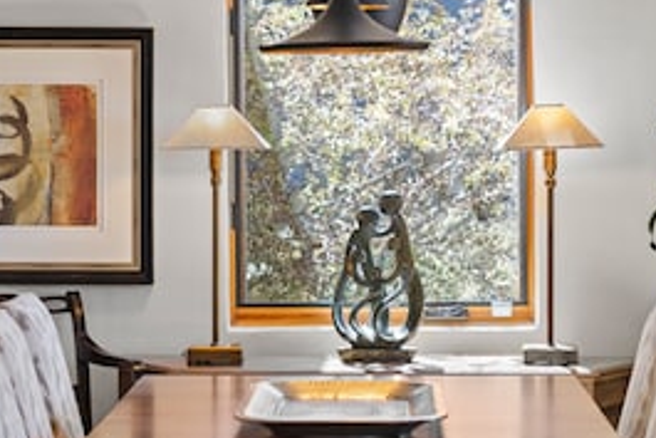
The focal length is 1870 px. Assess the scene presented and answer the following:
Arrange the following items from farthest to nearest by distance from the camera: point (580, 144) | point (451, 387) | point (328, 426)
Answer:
point (580, 144) > point (451, 387) > point (328, 426)

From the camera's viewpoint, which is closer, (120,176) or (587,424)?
(587,424)

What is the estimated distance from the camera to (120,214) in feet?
19.1

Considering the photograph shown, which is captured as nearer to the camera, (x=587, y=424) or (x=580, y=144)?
(x=587, y=424)

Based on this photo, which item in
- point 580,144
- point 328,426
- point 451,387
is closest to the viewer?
point 328,426

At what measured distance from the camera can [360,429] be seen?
3.70 meters

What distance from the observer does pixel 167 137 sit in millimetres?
5857

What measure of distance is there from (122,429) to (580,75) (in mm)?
2435

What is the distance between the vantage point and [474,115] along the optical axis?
234 inches

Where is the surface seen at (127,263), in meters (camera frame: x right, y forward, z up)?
(-0.62, 5.83, -0.14)

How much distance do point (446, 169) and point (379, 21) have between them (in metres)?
1.56

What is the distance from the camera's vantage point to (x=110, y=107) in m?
5.82

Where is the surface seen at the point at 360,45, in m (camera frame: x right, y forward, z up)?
(0.07, 4.01, 0.37)

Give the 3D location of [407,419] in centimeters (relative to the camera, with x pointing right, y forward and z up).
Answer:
(15, 364, -39)

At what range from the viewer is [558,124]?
5452 mm

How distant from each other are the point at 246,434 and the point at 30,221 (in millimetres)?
2270

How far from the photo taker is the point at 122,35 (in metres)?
5.81

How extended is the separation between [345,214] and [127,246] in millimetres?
697

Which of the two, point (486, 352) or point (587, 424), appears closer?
point (587, 424)

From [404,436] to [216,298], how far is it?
205 cm

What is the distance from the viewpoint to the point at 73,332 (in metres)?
5.81

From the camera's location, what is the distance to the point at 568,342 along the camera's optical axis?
19.1 feet

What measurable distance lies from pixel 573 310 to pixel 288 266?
0.91m
